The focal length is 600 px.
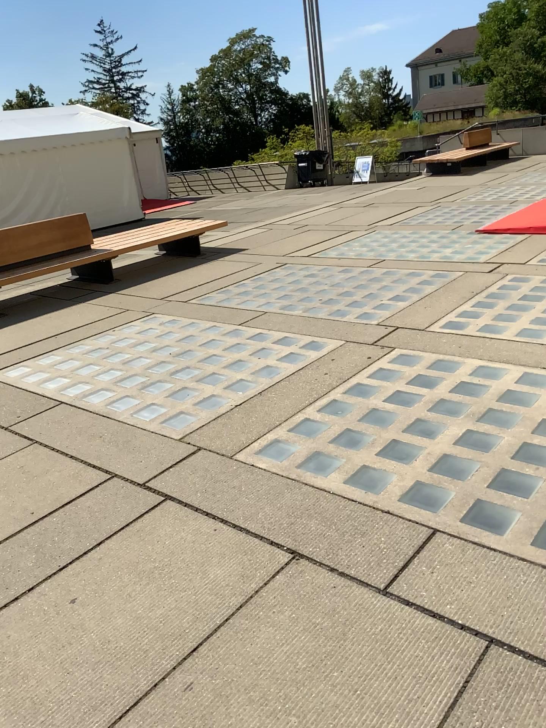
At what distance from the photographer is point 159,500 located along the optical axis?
2750 mm

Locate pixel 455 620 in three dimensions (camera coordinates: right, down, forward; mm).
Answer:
(573, 825, 1890)

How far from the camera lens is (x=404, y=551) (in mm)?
2209

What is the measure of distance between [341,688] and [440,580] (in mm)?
541

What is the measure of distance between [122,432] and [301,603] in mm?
1730

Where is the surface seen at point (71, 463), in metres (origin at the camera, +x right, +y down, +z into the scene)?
(-1.05, 0.56, 3.16)

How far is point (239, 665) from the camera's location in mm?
1831

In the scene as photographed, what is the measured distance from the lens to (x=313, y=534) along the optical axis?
2373mm

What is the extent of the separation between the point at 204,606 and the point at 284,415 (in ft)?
4.86

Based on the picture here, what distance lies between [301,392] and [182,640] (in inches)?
77.9

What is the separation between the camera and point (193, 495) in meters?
2.76

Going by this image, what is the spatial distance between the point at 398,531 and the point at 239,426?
1.26 metres

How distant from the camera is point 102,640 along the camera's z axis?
1990 millimetres

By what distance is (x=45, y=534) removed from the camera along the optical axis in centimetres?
259

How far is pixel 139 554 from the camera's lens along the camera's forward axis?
2387mm

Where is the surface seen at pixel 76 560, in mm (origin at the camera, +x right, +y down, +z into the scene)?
(-773, 810, 2396)

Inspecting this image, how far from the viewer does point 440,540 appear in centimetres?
223
